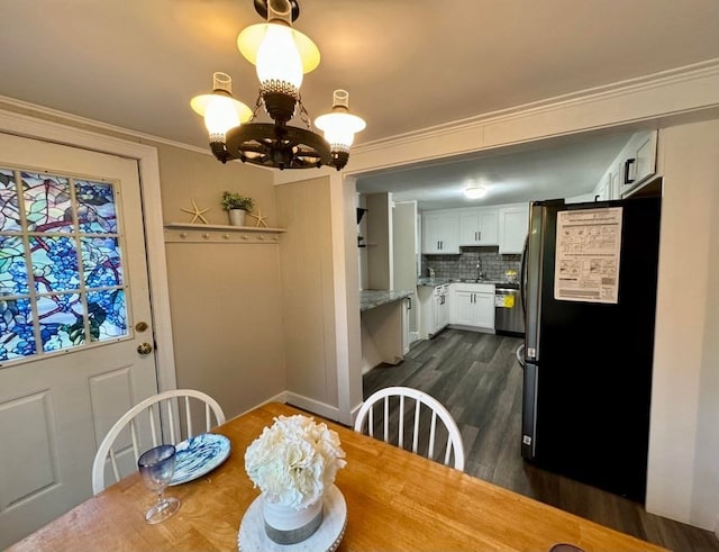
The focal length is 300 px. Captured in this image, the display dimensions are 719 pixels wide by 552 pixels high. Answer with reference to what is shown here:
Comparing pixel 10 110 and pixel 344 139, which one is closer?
pixel 344 139

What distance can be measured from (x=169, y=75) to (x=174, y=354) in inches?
64.7

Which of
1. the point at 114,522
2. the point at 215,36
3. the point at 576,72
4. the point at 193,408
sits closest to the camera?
the point at 114,522

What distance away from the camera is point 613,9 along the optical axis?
961 mm

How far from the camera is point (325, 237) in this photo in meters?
2.46

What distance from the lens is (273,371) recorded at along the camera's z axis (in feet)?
9.04

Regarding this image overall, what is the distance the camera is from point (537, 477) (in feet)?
6.41

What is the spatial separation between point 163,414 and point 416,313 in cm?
340

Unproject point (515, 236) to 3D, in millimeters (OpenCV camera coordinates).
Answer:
(2513, -635, 4918)

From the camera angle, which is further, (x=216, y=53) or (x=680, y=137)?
(x=680, y=137)

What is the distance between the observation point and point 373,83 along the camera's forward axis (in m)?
1.38

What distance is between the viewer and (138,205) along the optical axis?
1900mm

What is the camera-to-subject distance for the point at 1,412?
1455mm

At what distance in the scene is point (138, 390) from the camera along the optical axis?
192 centimetres

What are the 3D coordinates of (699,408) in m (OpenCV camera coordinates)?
(1.69, 0.66, 1.51)

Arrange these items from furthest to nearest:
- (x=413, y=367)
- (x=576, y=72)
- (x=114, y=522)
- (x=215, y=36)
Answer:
(x=413, y=367) > (x=576, y=72) > (x=215, y=36) > (x=114, y=522)

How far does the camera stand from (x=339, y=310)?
96.3 inches

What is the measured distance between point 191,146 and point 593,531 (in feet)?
8.93

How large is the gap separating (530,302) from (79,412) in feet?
8.95

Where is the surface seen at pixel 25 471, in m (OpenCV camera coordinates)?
(-1.67, 0.98, 1.52)

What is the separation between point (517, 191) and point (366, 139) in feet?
9.32

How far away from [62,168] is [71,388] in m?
1.19
